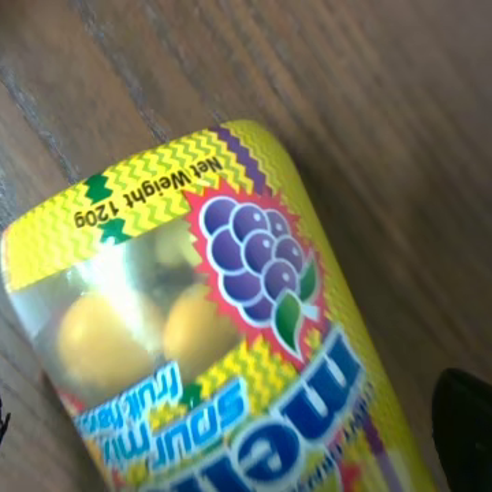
How far would the fingers have to move in a straight line to touch the container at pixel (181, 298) (centimetres)?
4.4 cm
